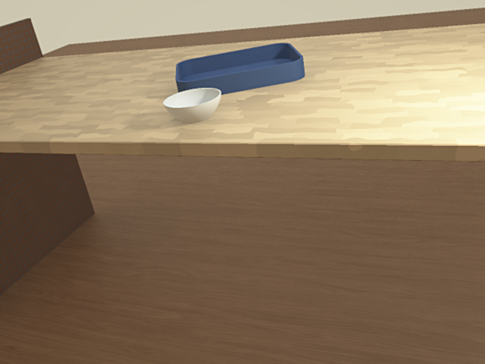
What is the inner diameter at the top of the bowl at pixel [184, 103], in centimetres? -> approximately 11.8 centimeters
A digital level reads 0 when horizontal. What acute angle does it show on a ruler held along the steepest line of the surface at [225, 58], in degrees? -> approximately 90 deg
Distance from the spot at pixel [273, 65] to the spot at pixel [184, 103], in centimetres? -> approximately 23.8 centimeters
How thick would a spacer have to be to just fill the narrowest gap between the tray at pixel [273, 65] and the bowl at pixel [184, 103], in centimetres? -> approximately 7.3 centimeters
